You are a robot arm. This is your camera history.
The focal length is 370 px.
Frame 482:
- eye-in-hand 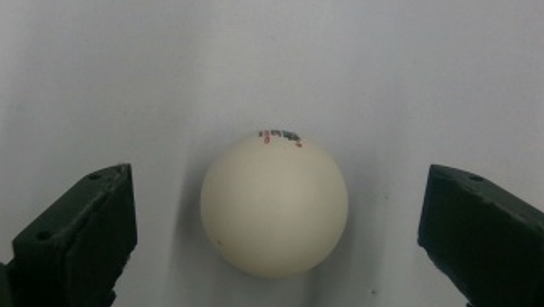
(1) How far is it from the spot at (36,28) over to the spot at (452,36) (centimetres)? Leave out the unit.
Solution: 14.9
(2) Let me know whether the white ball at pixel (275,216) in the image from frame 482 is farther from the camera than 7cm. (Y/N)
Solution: Y
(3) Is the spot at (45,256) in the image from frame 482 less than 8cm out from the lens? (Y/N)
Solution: Y
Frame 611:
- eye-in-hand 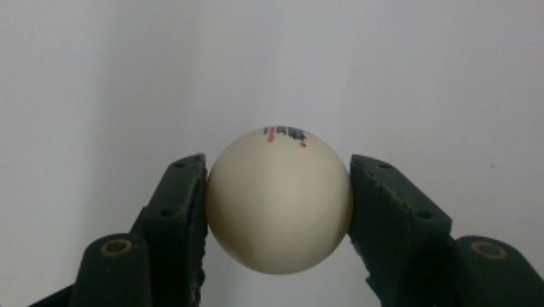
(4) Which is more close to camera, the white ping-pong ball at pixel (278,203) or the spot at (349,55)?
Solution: white ping-pong ball at pixel (278,203)
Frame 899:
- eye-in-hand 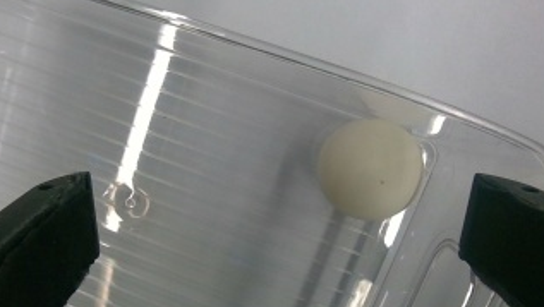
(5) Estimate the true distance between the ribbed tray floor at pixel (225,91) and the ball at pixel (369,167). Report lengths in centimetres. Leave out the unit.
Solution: 7.5
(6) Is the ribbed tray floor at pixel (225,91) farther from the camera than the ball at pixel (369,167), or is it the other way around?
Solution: ribbed tray floor
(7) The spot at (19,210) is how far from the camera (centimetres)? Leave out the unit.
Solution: 6.5
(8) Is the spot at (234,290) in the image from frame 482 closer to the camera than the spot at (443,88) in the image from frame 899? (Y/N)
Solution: Y
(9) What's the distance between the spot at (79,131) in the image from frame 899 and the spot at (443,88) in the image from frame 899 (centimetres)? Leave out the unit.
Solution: 17.7
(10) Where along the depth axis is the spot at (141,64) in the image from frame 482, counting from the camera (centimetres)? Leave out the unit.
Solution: 13.2
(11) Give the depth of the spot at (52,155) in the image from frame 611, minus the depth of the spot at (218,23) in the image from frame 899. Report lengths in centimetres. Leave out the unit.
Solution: 7.1
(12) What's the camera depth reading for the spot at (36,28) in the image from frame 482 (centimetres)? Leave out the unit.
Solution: 13.3
